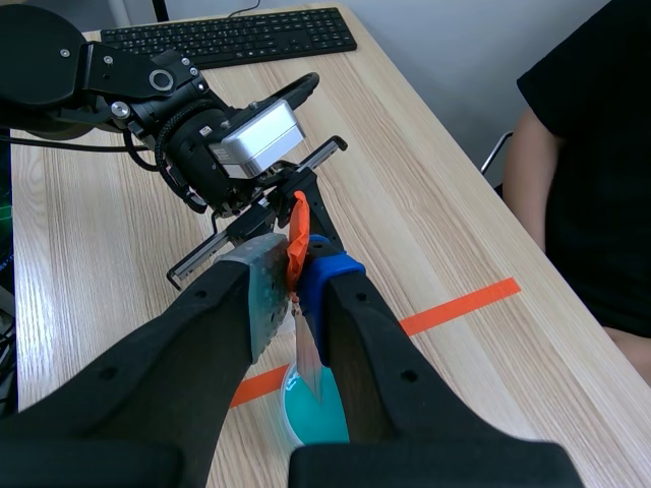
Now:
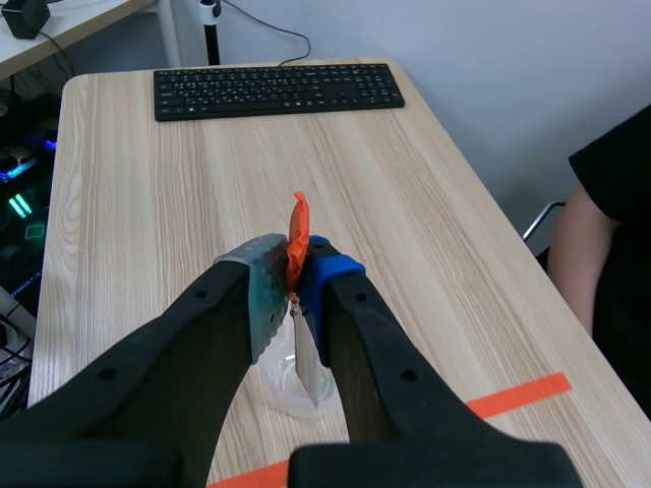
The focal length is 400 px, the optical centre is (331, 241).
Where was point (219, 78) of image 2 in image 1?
[168, 34]
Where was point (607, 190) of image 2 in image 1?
[551, 112]
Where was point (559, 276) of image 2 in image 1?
[514, 200]
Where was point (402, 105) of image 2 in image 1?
[354, 47]
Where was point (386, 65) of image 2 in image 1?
[335, 9]
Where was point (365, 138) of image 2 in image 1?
[319, 82]
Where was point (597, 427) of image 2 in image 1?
[543, 320]
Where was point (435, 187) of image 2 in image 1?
[390, 123]
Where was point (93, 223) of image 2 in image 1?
[59, 183]
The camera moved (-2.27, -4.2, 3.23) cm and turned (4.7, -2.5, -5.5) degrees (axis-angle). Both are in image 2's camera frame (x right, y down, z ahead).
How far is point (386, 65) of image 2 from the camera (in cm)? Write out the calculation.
Same point in image 1: (335, 9)
Lens distortion: small
Corrected for the turn = (335, 9) rotated by (-4.7, 2.5, 5.5) degrees = (372, 53)
Parallax in x = 372 − 386 = -14 px
Pixels from centre = 372 − 331 = 41 px
Depth = (focal length × move right − pixels from centre × move ahead) ÷ parallax = (400 × (-2.27) − 41 × 3.23) ÷ (-14) = (-908 − 132.43) ÷ (-14) = -1040.43 ÷ (-14) = 74.3 cm
